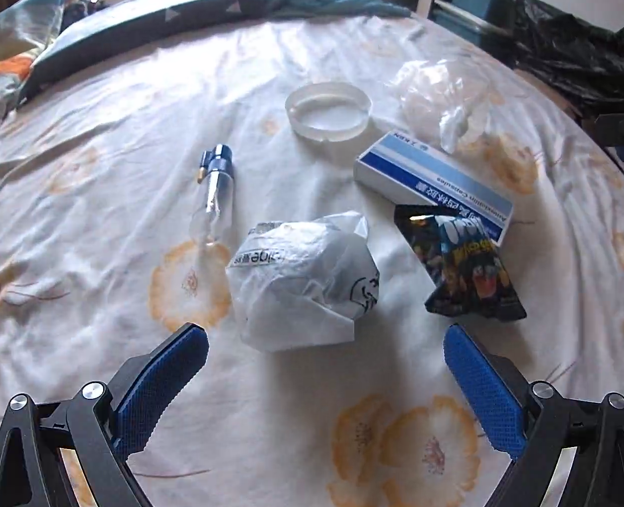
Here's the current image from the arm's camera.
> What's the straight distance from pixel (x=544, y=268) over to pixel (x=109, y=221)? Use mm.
Approximately 383 mm.
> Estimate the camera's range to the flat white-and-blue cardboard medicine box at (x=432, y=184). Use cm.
Approximately 22.8 cm.
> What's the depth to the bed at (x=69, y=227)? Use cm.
Approximately 23.3 cm.
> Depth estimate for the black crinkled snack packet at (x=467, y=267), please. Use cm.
Approximately 17.6 cm.
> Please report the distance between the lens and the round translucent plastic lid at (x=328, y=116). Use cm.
Approximately 30.5 cm.
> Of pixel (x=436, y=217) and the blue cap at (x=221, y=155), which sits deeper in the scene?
The blue cap at (x=221, y=155).
